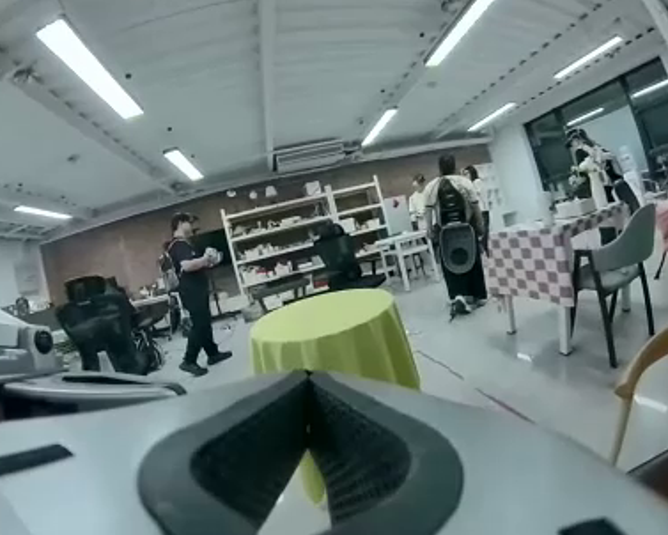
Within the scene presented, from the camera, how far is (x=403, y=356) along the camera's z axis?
928 mm

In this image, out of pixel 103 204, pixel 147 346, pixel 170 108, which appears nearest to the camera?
pixel 170 108

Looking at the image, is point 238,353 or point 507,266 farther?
point 238,353

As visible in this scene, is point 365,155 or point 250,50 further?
point 365,155

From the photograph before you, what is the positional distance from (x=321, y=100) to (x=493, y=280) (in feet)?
9.910

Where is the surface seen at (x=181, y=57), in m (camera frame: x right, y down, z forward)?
(-1.312, -1.802, 1.678)

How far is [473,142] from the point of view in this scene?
458.8cm

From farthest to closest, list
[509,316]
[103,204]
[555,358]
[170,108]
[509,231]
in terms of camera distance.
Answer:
1. [103,204]
2. [170,108]
3. [509,316]
4. [509,231]
5. [555,358]

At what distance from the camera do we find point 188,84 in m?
2.051

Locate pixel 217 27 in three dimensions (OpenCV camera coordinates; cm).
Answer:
(-91.7, -189.8, 150.7)

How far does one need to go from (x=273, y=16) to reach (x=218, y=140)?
91.63 inches

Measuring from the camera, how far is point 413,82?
289.4 centimetres

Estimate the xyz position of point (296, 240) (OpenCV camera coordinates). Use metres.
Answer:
(-0.675, -0.498, 4.761)

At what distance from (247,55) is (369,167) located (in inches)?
129.83

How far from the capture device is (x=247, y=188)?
4.645 m

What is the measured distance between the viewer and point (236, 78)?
223.1cm

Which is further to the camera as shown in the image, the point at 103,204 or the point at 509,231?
the point at 103,204

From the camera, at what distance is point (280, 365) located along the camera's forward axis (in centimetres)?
85.8

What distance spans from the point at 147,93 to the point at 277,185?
2.821 m

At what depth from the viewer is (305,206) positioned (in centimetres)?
474.6

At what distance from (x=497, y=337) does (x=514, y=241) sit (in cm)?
73.5

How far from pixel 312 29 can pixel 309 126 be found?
81.20 inches

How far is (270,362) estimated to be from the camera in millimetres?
907
